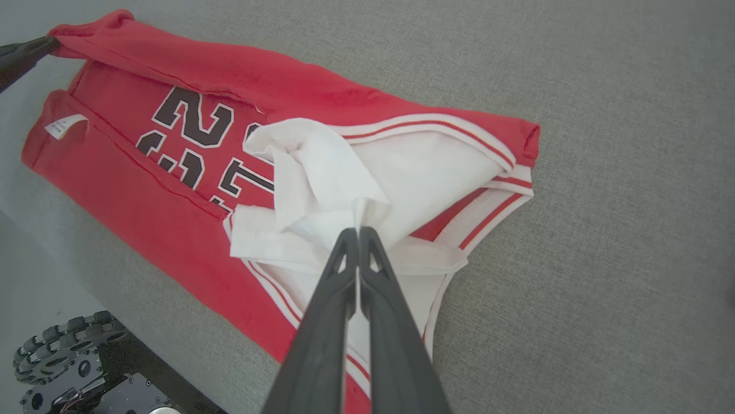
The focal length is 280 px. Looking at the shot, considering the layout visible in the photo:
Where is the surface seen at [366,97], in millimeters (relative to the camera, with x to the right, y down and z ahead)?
(-1, -93, 200)

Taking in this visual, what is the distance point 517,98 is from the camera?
197 millimetres

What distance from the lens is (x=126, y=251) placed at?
224mm

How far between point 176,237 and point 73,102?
0.204 m

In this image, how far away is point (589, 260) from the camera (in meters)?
0.162

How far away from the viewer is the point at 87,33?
251mm

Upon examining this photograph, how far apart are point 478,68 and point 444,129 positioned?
3.61 inches

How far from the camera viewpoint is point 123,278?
0.224 metres

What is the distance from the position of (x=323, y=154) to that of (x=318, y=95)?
3.06 inches

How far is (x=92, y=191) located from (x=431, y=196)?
27.8cm

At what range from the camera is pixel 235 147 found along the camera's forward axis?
0.217 m

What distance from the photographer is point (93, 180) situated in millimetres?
231

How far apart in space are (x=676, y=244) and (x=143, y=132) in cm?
39.6

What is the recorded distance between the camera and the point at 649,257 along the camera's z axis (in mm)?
158

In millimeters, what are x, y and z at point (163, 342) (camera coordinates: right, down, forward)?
(-155, 87, 211)

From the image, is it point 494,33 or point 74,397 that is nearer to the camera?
point 494,33

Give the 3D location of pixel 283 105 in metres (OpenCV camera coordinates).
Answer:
(-0.064, -0.093, 0.213)

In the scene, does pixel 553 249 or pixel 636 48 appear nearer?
pixel 553 249

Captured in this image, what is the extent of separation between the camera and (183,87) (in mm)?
234

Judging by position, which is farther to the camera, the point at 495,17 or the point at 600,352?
the point at 495,17

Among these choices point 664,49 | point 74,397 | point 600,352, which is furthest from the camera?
point 74,397

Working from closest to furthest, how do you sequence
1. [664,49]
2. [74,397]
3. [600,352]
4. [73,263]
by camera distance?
[600,352] < [664,49] < [73,263] < [74,397]

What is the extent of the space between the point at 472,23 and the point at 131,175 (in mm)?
302
